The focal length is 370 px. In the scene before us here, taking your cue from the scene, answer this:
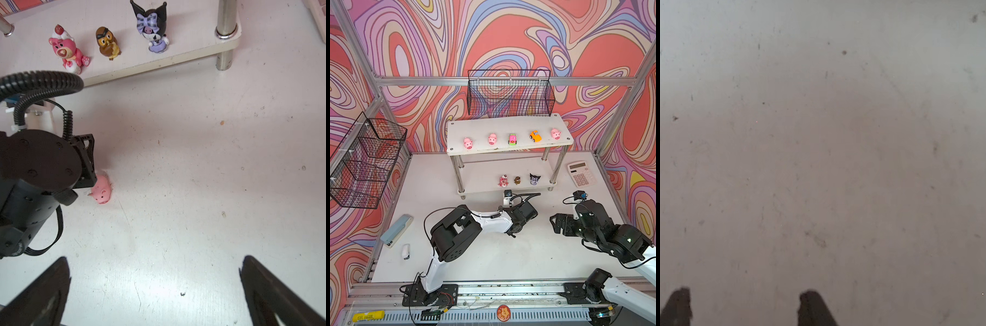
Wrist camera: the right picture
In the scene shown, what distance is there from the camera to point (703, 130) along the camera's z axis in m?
0.132

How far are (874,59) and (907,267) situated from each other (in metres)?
0.071

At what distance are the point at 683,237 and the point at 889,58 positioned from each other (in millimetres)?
100

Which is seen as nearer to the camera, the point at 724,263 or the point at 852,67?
the point at 724,263

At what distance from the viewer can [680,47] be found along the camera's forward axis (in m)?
0.137

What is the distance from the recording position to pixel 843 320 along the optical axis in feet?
0.418

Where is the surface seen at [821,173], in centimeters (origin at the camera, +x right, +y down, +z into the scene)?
(-0.2, 0.3, 13.6)

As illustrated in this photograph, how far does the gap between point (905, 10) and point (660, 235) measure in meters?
0.125

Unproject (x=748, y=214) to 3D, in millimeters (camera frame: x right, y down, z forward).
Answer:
(-27, 16, 129)

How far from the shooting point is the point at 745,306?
0.405 feet

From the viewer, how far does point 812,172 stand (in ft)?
0.444

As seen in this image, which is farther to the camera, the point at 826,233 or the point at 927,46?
the point at 927,46

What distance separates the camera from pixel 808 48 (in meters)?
0.145

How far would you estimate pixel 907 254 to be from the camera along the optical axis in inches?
5.30

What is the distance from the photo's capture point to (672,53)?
13.7 cm

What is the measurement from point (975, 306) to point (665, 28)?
14.4 centimetres

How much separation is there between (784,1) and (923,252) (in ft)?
0.335

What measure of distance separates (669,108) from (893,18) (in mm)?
96

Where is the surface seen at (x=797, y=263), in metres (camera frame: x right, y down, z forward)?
(-0.010, 0.031, 0.129)

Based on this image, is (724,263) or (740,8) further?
(740,8)

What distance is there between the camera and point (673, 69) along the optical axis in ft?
0.444
